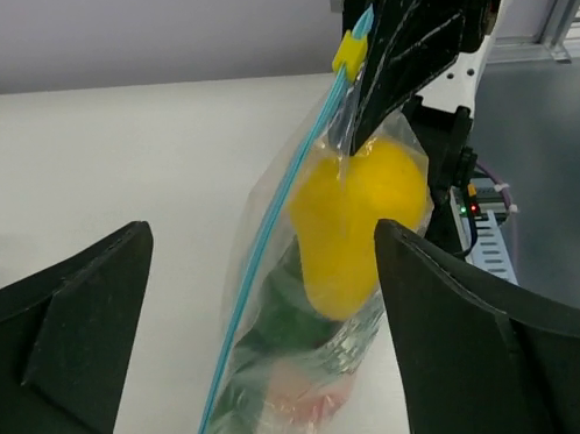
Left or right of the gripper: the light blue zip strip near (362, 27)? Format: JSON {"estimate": "right"}
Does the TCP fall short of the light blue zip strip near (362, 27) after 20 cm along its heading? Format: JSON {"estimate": false}
